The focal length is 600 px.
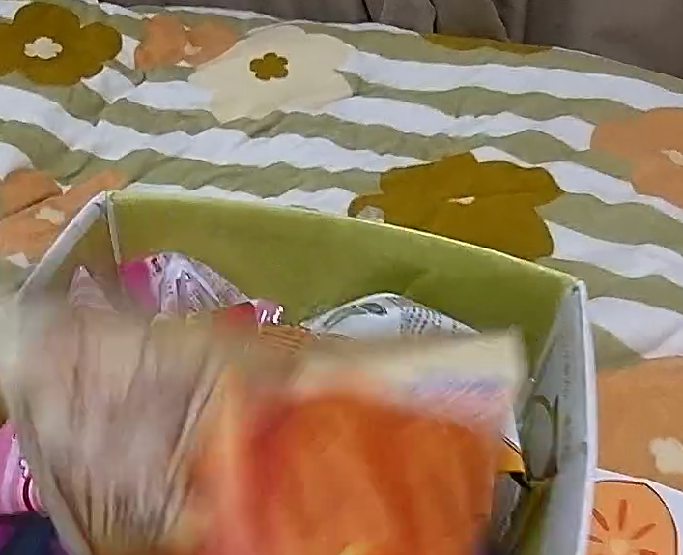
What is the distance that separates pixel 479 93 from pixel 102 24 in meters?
0.74

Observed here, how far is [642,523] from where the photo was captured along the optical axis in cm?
28.7

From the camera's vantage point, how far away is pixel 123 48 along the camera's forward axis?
103.4 cm

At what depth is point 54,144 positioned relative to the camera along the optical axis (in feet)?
2.83

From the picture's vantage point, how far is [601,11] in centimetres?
109.7

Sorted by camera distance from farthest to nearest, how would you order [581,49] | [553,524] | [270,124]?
[581,49] → [270,124] → [553,524]

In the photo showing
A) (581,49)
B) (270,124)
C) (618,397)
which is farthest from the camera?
(581,49)

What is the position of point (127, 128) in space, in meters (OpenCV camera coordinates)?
(-0.338, -0.253, 0.904)

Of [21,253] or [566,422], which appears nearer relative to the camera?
[566,422]

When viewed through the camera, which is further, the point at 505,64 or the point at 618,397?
the point at 505,64

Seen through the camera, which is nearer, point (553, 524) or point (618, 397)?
point (553, 524)

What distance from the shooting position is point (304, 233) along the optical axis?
284 mm

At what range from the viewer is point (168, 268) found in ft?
0.86

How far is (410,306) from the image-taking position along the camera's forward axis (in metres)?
0.24

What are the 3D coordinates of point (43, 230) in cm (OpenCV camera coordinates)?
(-40.5, -7.5, 74.6)

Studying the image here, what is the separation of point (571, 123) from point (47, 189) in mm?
807

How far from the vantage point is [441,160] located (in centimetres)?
80.4

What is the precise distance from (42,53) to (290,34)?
46.2cm

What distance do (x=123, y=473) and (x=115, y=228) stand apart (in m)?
0.22

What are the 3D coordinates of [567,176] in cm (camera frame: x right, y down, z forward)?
(31.5, -14.6, 77.7)

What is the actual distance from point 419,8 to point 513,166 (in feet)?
1.80

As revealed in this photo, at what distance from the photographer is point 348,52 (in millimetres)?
996

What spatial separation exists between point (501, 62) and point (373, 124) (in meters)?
0.30
